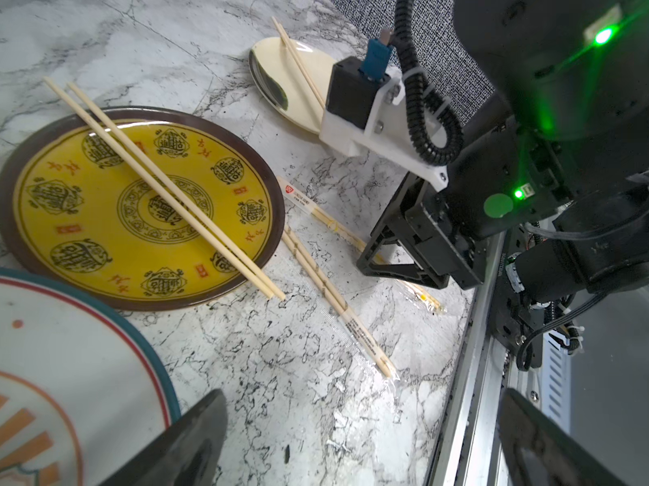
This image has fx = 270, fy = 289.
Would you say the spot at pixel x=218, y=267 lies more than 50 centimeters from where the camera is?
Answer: no
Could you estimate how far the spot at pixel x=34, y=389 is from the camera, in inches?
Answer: about 5.2 inches
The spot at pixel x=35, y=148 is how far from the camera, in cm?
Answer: about 17.7 centimeters
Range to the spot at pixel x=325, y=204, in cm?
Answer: about 25.8 centimeters
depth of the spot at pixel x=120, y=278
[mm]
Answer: about 169 millimeters
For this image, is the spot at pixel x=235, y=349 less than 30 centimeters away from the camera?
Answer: yes
